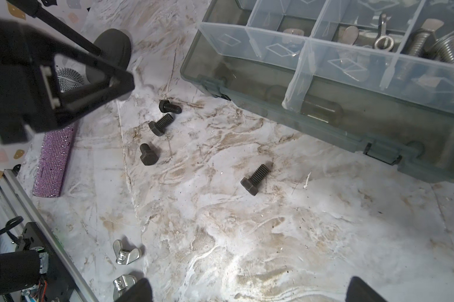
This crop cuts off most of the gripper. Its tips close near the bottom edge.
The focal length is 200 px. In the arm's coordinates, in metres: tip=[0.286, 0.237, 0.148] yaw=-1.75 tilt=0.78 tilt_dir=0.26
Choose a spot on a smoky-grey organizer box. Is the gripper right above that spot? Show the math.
Smoky-grey organizer box: at (369, 122)
Where the gripper would land: (297, 253)
Offset right in the picture: about 0.079 m
Offset up in the picture: about 0.124 m
Picture right, in the arm's axes = (cos(yaw), sin(yaw)) = (cos(-1.75), sin(-1.75)) = (-0.178, -0.984)
Picture up, in the arm's axes = (-sin(yaw), cos(yaw)) = (0.984, -0.178)
Move = offset right * picture right + offset up * picture up = 0.079 * (-0.178, -0.984) + 0.124 * (0.984, -0.178) = (0.108, -0.100) m
New position = tip + move = (0.286, 0.237) + (0.108, -0.100) = (0.394, 0.137) m
Length of the move = sqrt(0.108^2 + (-0.100)^2) = 0.147 m
Lined up (within 0.02 m)? 0.147 >= 0.02, so no
